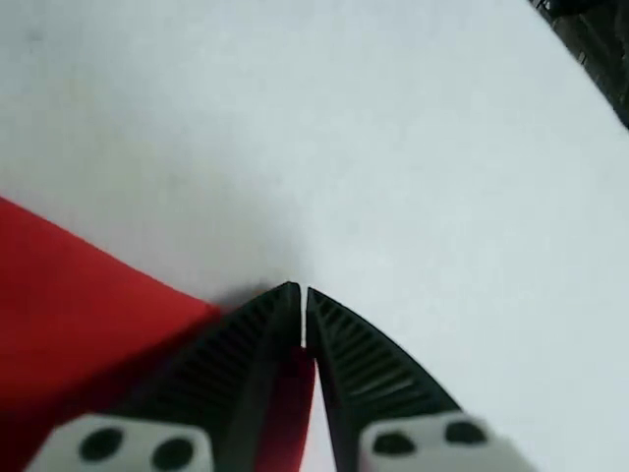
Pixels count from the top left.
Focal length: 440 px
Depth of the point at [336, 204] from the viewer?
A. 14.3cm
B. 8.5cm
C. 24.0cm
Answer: A
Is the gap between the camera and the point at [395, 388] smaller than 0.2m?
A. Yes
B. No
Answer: A
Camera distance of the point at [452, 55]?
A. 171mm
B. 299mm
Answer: A
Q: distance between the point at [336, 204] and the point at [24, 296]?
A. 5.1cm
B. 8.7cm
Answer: B
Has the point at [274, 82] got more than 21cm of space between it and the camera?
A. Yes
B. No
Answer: B
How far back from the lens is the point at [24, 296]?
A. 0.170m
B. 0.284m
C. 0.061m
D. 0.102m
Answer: D
